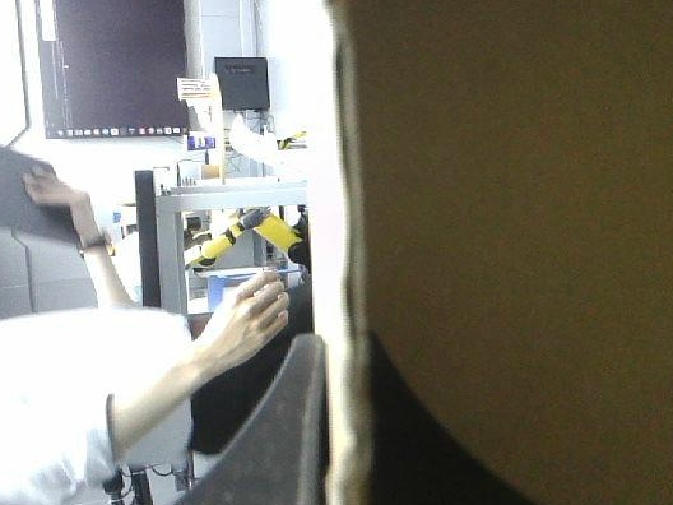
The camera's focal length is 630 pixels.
> which of point (31, 65) and point (315, 440) does the camera see from farther away
point (31, 65)
> Compute the norm of the vector from point (65, 265) to point (315, 440). In m, please. Leave out the unit.
5.08
> How far is point (175, 138) from point (31, 65) (m)? Leave out the unit.
1.05
> So how far is point (158, 74) from point (46, 264) (m)? Leave out the unit.
1.64
> Distance of point (96, 116) from camera < 2 m?
No.
> What depth does the camera see point (65, 265) at (m)? Leave out the unit.
4.74
